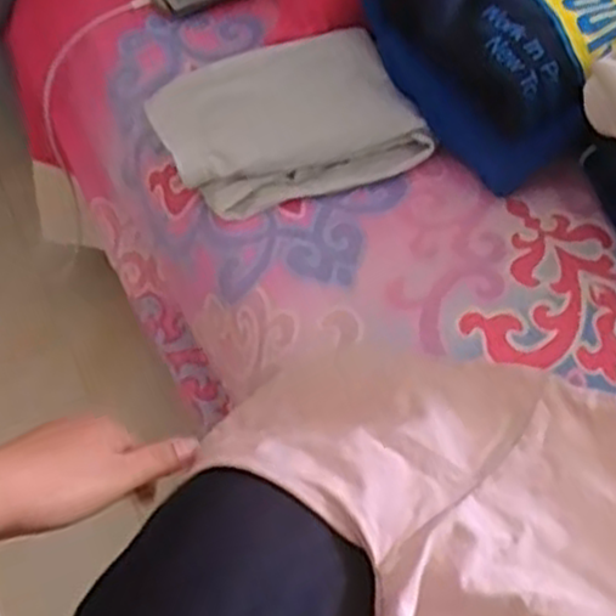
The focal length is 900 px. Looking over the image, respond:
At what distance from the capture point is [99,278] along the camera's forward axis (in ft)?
3.71

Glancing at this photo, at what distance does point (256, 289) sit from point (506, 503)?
23.2cm

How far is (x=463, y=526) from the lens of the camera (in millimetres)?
491

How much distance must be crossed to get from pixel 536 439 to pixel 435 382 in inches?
2.76

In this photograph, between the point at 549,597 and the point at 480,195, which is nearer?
the point at 549,597

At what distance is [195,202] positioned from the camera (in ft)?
2.27

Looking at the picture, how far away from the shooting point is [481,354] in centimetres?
58.2

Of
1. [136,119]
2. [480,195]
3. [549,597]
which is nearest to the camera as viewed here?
[549,597]

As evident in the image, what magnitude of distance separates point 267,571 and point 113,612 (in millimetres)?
91

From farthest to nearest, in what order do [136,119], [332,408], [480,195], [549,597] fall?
[136,119]
[480,195]
[332,408]
[549,597]

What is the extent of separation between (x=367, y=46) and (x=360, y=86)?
0.04 m

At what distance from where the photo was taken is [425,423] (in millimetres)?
537

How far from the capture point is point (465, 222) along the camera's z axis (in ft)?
2.12

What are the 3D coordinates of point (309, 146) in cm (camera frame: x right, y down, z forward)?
(0.1, -12.4, 68.8)

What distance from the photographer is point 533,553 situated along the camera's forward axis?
19.27 inches

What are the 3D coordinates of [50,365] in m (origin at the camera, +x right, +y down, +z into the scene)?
(-0.311, 0.067, 1.166)

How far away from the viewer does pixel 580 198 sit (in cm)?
64.9

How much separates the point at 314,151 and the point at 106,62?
11.86 inches

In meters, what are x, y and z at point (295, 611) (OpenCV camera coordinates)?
(-0.004, 0.146, 0.455)

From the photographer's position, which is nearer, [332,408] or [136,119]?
[332,408]

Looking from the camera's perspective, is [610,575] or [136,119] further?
[136,119]

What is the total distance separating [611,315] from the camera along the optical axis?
1.922 feet

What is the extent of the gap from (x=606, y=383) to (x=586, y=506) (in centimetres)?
8.4
